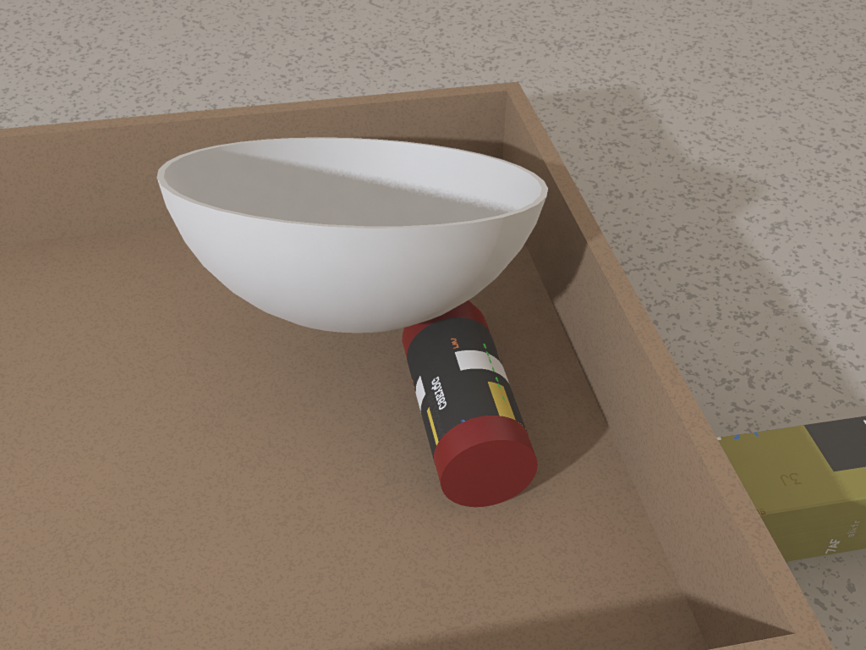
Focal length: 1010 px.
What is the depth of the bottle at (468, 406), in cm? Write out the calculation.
Actual size ≈ 4.3 cm
Edges: (424, 423), (511, 391)
Size in pixels = √((511 − 424)² + (423 − 391)²) = 93 px
Distance from the camera = focal length × actual size / size in pixels = 1010 × 4.3 / 93 = 46.7 cm
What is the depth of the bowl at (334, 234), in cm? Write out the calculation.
Actual size ≈ 15.2 cm
Edges: (179, 230), (526, 239)
Size in pixels = √((526 − 179)² + (239 − 230)²) = 347 px
Distance from the camera = focal length × actual size / size in pixels = 1010 × 15.2 / 347 = 44.2 cm
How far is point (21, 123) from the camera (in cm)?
73.1
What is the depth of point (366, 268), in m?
0.409
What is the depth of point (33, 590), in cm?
43.2
